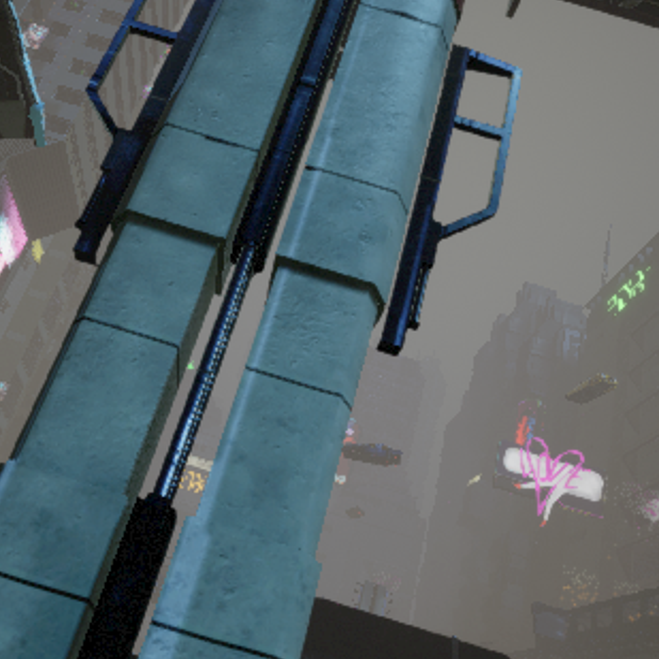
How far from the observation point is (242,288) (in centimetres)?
497

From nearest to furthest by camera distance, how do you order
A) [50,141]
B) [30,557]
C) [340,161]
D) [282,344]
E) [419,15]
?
1. [30,557]
2. [282,344]
3. [340,161]
4. [419,15]
5. [50,141]

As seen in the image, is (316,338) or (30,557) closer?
(30,557)

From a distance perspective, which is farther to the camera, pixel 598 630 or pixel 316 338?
pixel 598 630

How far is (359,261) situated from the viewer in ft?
17.1

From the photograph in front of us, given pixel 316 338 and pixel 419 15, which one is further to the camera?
pixel 419 15

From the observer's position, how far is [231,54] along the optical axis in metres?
6.05

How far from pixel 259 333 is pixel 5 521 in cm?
206

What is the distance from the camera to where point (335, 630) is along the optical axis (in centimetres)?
1593

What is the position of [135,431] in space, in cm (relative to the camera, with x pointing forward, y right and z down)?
(424, -126, 67)

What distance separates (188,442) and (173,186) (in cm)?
203

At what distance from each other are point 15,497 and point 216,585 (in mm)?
1315

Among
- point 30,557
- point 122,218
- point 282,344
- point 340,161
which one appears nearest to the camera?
point 30,557

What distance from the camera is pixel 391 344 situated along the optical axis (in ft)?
17.3

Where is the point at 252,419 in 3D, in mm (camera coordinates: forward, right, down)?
(4448, -526, 607)

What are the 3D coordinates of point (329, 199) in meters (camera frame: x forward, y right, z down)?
(5.45, -0.04, -0.96)

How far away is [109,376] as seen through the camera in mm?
4396

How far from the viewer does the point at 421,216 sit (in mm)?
5951

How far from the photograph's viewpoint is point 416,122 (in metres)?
6.06

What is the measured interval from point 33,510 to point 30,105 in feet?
51.2

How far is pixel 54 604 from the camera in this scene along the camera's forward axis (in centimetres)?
356

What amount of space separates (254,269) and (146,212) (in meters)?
0.90

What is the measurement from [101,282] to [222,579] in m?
2.24
